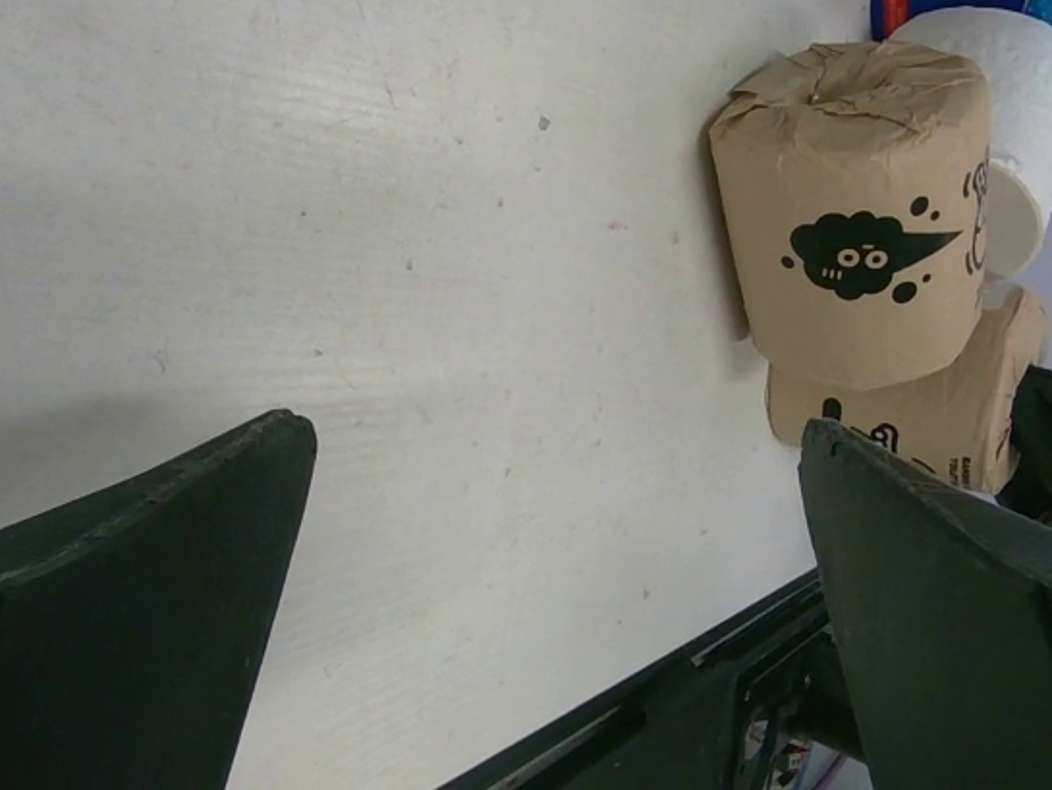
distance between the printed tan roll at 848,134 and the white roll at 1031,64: 17.5 cm.
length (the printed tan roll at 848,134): 14.3 cm.
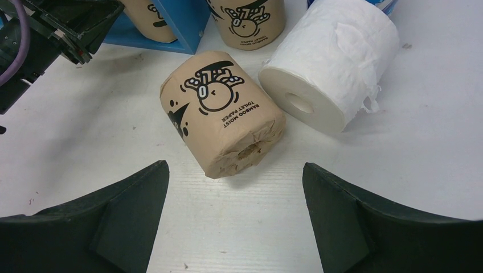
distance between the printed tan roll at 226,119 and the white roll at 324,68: 10.0 cm.
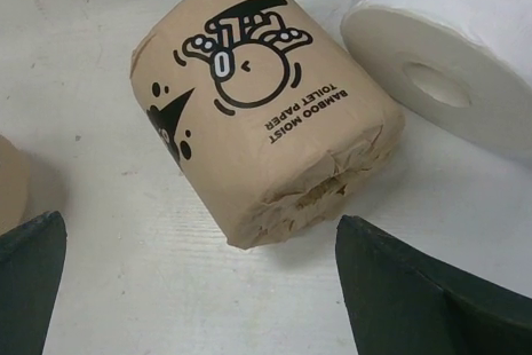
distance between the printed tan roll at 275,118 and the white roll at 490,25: 9.0 cm.
